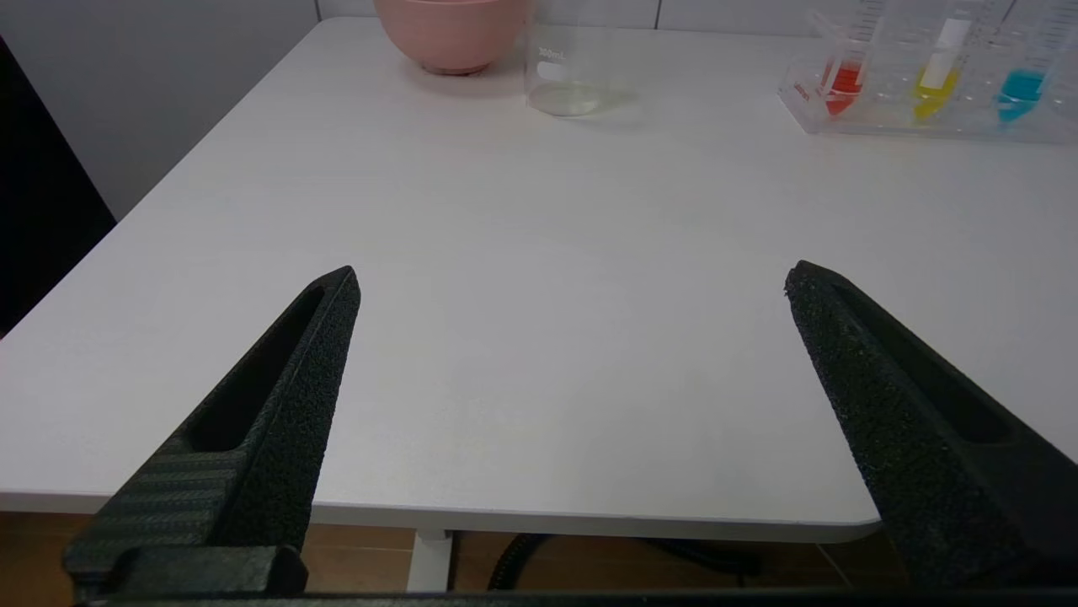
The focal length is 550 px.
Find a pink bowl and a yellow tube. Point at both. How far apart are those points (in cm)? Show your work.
Pink bowl: pixel (455, 29), depth ≈ 47.4 cm
Yellow tube: pixel (936, 73), depth ≈ 46.0 cm
Gap across the image ≈ 41.6 cm
Depth gap = 47.4 - 46.0 = 1.4 cm
Distance = sqrt(gap across the image^2 + depth gap^2) = sqrt(41.6^2 + 1.4^2) = 41.6 cm
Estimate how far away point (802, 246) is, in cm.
34.3
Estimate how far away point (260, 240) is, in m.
0.33
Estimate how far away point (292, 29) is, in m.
0.66
